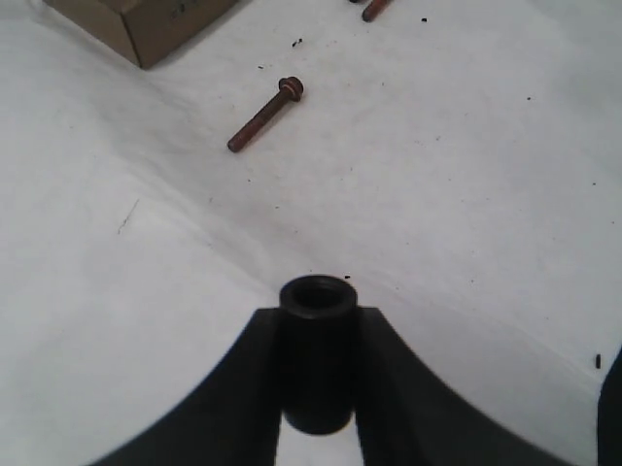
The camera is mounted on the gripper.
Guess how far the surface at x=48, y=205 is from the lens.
The surface at x=48, y=205 sits about 31.9 cm away.
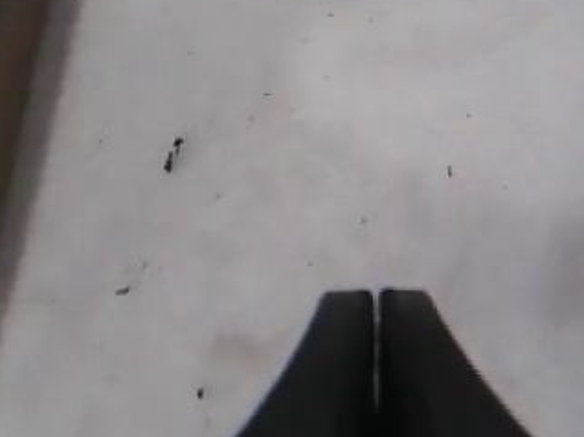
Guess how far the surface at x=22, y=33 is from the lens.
The surface at x=22, y=33 sits about 28.5 cm away.
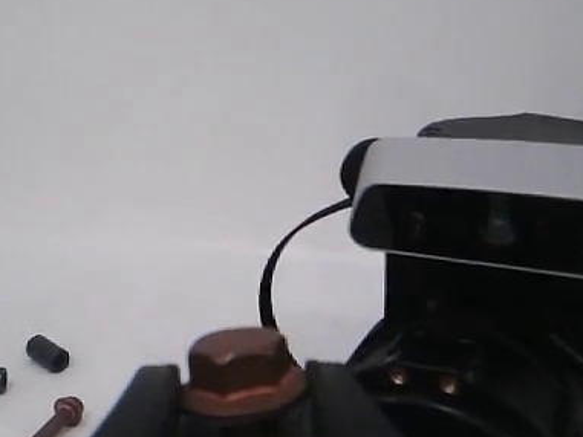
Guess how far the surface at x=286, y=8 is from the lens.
The surface at x=286, y=8 sits about 74.4 cm away.
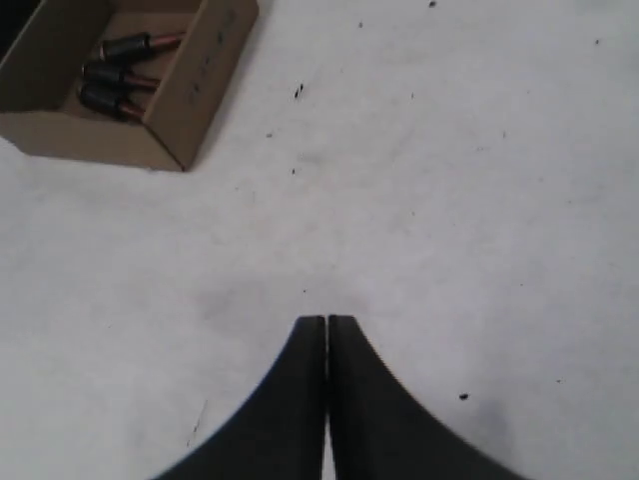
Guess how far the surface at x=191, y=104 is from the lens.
The surface at x=191, y=104 sits about 32.3 cm away.
